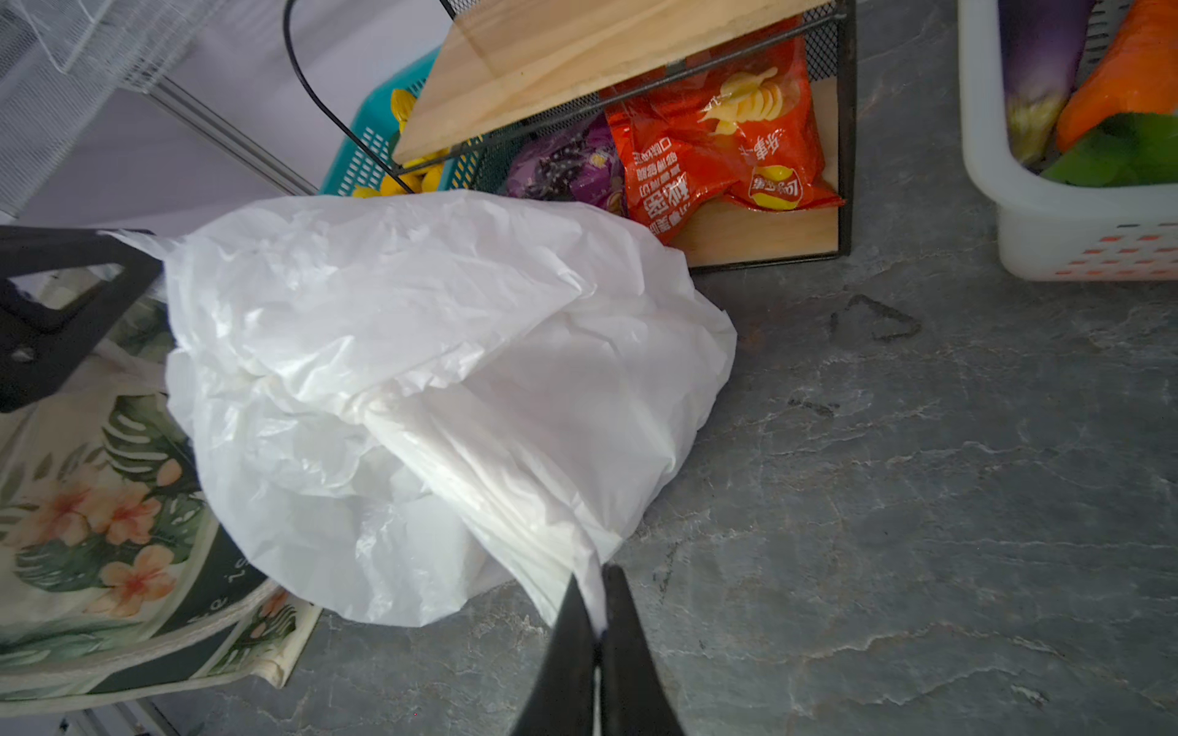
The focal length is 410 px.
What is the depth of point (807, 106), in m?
0.278
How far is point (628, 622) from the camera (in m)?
0.074
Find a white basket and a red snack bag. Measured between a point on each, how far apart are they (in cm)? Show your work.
White basket: at (1077, 243), depth ≈ 17.7 cm
Red snack bag: at (713, 136), depth ≈ 30.2 cm
Gap in the image plane ≈ 16.0 cm
Depth gap = 30.2 - 17.7 = 12.5 cm
Straight-line distance = √(gap in the image plane² + depth gap²) = √(16.0² + 12.5²) = 20.3 cm
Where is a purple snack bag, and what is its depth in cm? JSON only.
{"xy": [566, 167], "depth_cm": 35.4}
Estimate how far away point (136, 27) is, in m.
0.383
